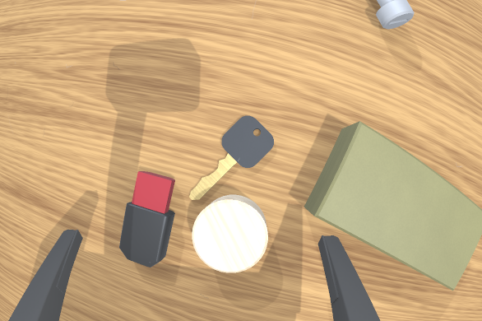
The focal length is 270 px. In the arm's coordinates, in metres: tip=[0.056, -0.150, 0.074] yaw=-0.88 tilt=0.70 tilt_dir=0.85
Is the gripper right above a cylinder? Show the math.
Cylinder: at (230, 234)
Where the gripper would land if it went straight down: (204, 230)
Gap right in the image ~ 0.013 m
Gap up in the image ~ -0.002 m
Image right, in the arm's axes = (cos(yaw), sin(yaw)) = (cos(-0.88), sin(-0.88)) = (0.637, -0.771)
Image up, in the arm's axes = (-sin(yaw), cos(yaw)) = (0.771, 0.637)
Move = gap right * image right + gap up * image up = 0.013 * (0.637, -0.771) + (-0.002) * (0.771, 0.637) = (0.007, -0.011) m
Target = tip + move = (0.056, -0.150) + (0.007, -0.011) = (0.063, -0.161) m
Distance to move = sqrt(0.007**2 + (-0.011)**2) = 0.013 m
Lined up (within 0.02 m)? 0.013 < 0.02, so yes
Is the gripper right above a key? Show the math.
Key: at (238, 151)
Where the gripper would land if it went straight down: (204, 230)
Gap right in the image ~ 0.015 m
Gap up in the image ~ 0.037 m
Image right, in the arm's axes = (cos(yaw), sin(yaw)) = (cos(-0.88), sin(-0.88)) = (0.637, -0.771)
Image up, in the arm's axes = (-sin(yaw), cos(yaw)) = (0.771, 0.637)
Move = gap right * image right + gap up * image up = 0.015 * (0.637, -0.771) + 0.037 * (0.771, 0.637) = (0.038, 0.012) m
Target = tip + move = (0.056, -0.150) + (0.038, 0.012) = (0.094, -0.138) m
Distance to move = sqrt(0.038**2 + 0.012**2) = 0.040 m
Lined up (within 0.02 m)? 0.040 >= 0.02, so no
